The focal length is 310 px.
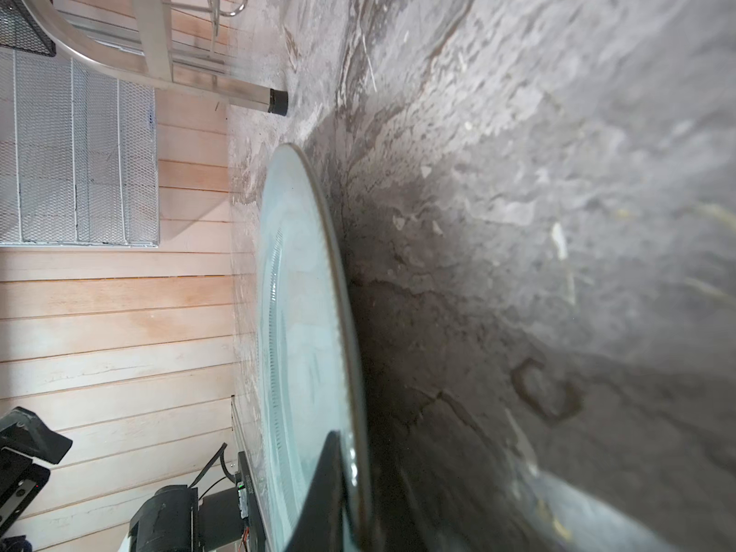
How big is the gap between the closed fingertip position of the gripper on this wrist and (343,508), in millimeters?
30

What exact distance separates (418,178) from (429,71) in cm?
2.9

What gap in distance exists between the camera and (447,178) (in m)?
0.090

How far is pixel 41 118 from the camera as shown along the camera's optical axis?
1.655ft

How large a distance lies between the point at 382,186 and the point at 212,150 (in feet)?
2.494

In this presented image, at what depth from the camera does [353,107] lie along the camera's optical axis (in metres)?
0.137

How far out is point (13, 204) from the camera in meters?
0.501

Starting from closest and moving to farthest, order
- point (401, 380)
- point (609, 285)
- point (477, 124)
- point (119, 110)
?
point (609, 285) → point (477, 124) → point (401, 380) → point (119, 110)

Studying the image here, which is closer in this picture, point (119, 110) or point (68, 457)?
point (119, 110)

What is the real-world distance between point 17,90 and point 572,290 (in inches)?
31.92

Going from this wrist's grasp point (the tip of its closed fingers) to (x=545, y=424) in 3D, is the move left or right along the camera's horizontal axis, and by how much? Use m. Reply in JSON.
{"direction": "right", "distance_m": 0.041}

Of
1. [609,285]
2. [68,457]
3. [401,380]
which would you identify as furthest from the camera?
[68,457]

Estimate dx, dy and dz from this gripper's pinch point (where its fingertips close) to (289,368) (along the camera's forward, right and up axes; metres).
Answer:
(0.089, -0.045, -0.002)

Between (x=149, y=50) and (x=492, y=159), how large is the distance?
0.216 m

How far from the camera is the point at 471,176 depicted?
0.082m

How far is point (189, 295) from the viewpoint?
719 mm

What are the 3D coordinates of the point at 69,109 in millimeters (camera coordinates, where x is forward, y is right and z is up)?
(521, -527, 275)

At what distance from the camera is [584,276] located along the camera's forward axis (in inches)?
2.37

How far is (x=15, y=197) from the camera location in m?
0.501

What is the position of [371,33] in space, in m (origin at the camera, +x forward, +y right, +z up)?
(0.121, 0.001, 0.090)

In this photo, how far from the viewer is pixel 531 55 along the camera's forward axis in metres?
0.067

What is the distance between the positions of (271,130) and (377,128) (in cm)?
19.8

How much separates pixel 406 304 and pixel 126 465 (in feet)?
2.872

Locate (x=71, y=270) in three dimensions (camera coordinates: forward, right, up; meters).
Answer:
(0.611, -0.608, 0.010)

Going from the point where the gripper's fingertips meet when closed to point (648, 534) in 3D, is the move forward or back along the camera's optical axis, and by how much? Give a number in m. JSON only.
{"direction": "back", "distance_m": 0.042}

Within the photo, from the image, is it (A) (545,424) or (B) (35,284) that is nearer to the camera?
(A) (545,424)

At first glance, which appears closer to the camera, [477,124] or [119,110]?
[477,124]
